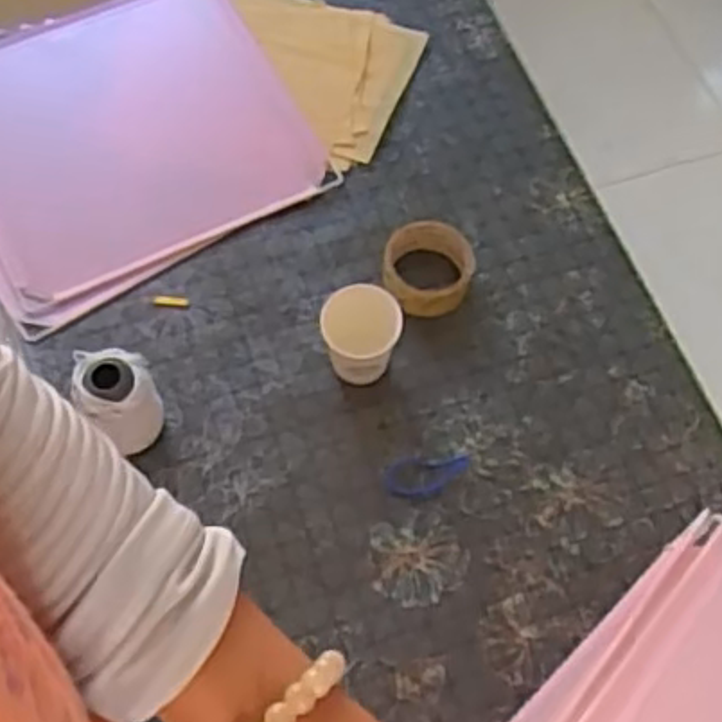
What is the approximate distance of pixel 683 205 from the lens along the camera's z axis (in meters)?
1.636

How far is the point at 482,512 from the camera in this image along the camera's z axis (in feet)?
3.006

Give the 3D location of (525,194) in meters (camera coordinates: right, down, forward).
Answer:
(0.180, -0.182, 1.085)

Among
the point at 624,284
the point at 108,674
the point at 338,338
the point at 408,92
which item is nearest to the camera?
the point at 108,674

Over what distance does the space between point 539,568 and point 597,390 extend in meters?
0.192

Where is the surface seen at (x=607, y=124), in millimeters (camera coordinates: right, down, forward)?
(423, -404, 1687)

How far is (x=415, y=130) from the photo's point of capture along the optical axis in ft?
3.641

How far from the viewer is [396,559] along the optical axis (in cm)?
89.3

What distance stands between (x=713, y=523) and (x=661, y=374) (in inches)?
15.85

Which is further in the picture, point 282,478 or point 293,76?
point 293,76

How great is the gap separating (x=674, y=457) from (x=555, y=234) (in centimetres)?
26.9

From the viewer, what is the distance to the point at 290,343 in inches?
38.85

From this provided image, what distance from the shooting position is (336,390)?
958 millimetres

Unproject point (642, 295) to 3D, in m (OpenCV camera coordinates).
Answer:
(0.291, -0.068, 1.028)

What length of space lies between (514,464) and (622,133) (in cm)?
93.9

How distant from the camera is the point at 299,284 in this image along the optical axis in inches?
40.11

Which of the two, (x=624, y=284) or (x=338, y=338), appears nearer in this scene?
(x=338, y=338)

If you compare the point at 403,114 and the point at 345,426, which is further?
the point at 403,114

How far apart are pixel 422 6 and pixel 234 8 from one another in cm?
24.0

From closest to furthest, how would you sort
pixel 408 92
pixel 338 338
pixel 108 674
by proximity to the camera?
pixel 108 674, pixel 338 338, pixel 408 92

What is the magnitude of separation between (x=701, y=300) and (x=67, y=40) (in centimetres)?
102.6

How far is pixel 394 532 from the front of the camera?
2.966 feet

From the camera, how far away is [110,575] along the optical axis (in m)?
0.328
